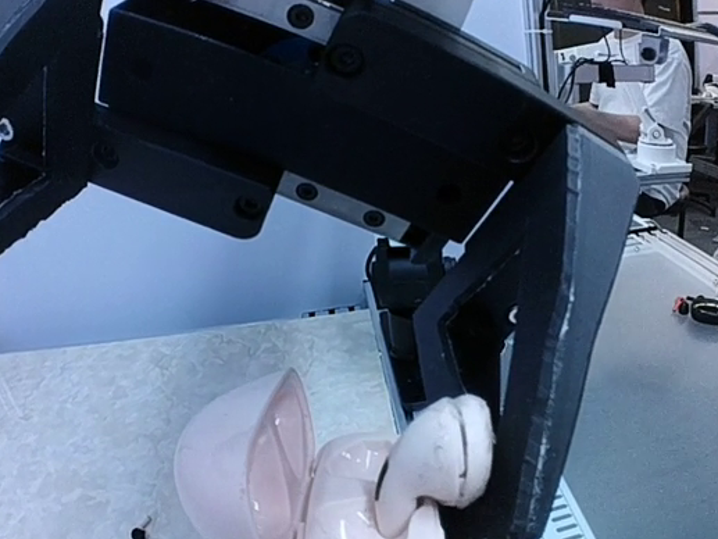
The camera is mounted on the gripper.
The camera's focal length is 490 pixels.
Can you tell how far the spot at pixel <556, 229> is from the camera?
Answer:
The range from the camera to the spot at pixel <556, 229> is 80 millimetres.
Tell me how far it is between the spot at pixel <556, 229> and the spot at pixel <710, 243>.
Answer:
The spot at pixel <710, 243> lies at a distance from the spot at pixel <556, 229> of about 3304 millimetres.
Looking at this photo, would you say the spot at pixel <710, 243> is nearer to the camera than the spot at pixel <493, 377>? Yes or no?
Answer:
no
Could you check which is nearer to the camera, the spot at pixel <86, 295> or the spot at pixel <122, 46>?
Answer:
Comparing how far the spot at pixel <86, 295> and the spot at pixel <122, 46> are from the camera, the nearer is the spot at pixel <122, 46>.
